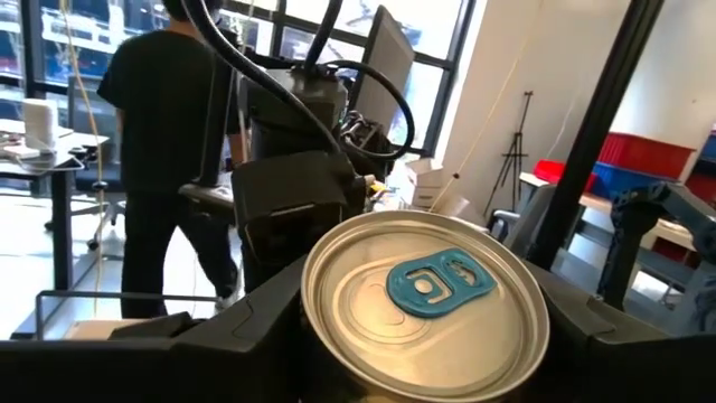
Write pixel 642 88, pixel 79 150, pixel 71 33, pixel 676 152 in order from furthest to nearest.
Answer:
pixel 71 33, pixel 642 88, pixel 676 152, pixel 79 150

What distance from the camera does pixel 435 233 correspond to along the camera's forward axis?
3.92 inches

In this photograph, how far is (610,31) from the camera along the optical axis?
329.0cm

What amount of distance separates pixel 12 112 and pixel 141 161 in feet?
6.265

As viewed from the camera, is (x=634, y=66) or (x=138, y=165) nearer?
(x=634, y=66)

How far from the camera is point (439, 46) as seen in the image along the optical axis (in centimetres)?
344.7

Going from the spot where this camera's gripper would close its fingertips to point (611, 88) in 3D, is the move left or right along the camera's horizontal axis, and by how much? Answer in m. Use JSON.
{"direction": "right", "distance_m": 0.355}

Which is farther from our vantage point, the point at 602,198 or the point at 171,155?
the point at 602,198

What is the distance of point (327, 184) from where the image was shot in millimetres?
165

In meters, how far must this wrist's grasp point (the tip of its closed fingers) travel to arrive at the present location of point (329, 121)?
0.118

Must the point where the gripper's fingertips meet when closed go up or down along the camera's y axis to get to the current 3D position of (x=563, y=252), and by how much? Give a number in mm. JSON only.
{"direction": "down", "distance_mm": 376}

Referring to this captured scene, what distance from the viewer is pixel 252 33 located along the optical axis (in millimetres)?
3020

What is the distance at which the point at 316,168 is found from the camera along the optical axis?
17.2 cm

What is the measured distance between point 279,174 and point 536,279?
12.1 cm

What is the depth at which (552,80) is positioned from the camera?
11.064ft

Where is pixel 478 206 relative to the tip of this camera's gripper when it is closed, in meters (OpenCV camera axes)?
(1.182, -0.005, 3.580)

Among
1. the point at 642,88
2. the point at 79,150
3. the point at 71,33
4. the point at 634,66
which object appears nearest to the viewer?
the point at 634,66

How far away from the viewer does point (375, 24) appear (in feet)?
2.233

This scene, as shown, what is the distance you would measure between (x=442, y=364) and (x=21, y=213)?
3460 mm

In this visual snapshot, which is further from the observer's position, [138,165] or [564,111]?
[564,111]

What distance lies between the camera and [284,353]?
0.071m

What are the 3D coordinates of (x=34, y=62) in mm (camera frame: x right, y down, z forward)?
(-2276, -994, 2494)

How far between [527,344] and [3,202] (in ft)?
12.106

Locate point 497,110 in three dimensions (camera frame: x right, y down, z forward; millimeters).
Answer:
(1279, -893, 3396)

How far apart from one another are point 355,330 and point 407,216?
0.038 metres

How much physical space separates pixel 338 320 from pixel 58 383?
0.159 ft

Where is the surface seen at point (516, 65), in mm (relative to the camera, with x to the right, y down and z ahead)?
(1412, -1272, 3277)
